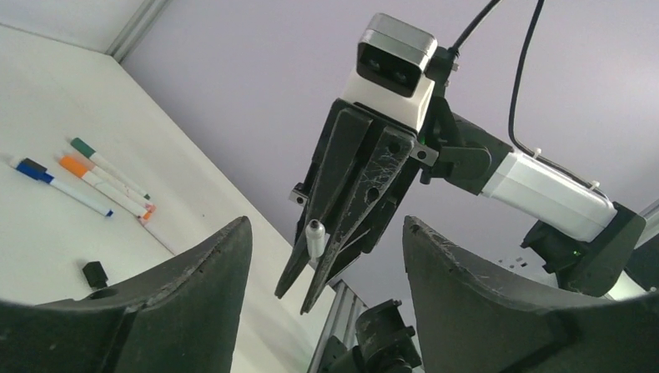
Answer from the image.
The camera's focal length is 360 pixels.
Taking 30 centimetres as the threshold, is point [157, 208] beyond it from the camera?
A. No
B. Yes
B.
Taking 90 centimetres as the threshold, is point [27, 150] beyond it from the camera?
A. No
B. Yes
A.
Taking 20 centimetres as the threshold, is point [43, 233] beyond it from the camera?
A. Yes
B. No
A.
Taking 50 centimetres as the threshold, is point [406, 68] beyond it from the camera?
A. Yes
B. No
B.
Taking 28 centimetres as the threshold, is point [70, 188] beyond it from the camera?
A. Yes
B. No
A.
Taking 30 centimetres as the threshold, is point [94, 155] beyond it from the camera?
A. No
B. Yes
B.
